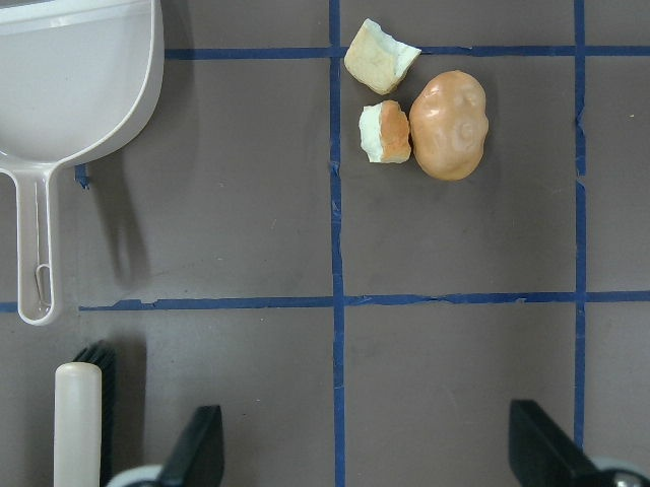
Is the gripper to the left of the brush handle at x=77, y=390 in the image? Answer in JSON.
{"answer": false}
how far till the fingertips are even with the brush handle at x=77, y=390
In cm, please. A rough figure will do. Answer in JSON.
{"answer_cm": 23}
